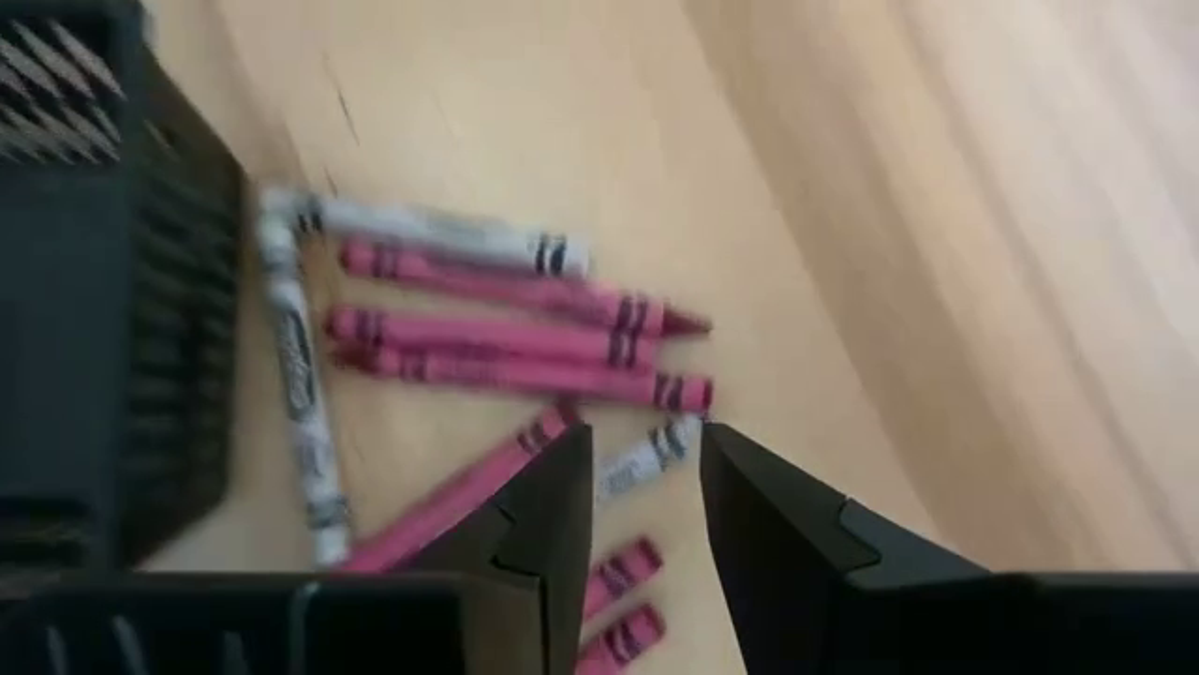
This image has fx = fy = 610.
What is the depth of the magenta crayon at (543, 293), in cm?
15.3
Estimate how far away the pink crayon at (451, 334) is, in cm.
15.1
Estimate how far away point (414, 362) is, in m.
0.146
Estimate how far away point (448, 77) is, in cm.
16.0
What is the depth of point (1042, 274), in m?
0.149
